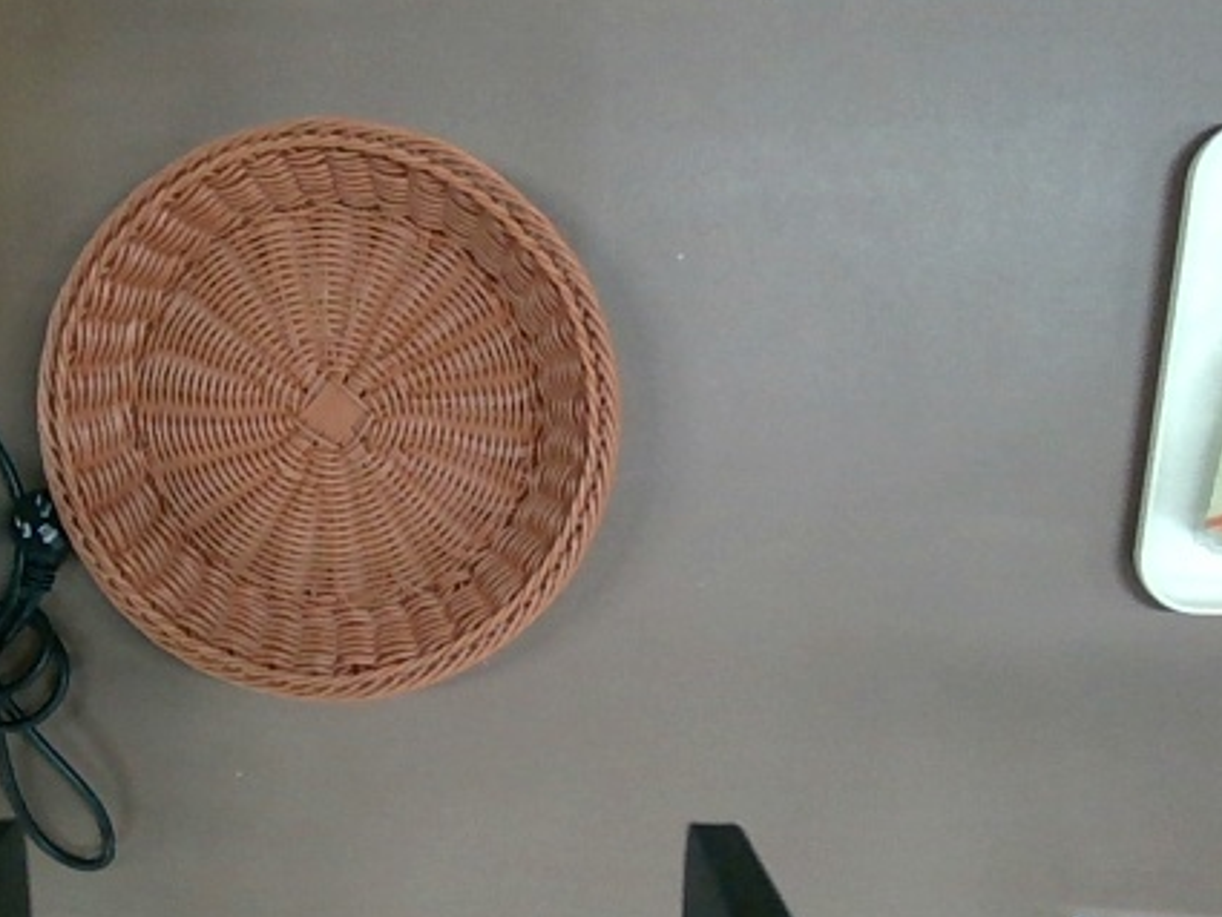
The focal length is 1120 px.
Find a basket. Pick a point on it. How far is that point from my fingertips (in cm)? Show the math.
Where the fingertips would meet: at (364, 840), depth ≈ 16.3 cm
Basket: at (329, 383), depth ≈ 59.6 cm
Ahead = object depth − fingertip depth = 59.6 − 16.3 = 43.3 cm
Right of the fingertips ≈ -5.1 cm
Down from the fingertips ≈ -10.6 cm
Total distance = √(ahead² + right² + down²) = √(43.3² + (-5.1)² + (-10.6)²) = 44.9 cm
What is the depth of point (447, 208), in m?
0.560
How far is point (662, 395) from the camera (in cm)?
60.9
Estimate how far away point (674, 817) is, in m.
0.648
